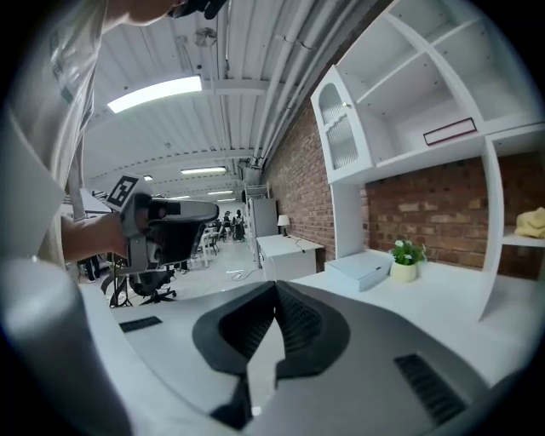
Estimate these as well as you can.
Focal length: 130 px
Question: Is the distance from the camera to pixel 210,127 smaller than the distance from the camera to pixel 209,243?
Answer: Yep.

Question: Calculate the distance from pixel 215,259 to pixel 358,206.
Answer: About 3.76 metres, straight-line.

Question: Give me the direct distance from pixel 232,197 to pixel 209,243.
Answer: That's roughly 1.80 metres.

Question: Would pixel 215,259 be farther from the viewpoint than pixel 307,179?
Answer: Yep.

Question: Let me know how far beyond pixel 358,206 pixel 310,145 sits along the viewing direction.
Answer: Around 0.59 metres, I think.

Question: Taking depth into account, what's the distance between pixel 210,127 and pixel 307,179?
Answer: Around 2.10 metres, point to point.

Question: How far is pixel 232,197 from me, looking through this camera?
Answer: Pixel 232,197 sits about 4.55 metres away.

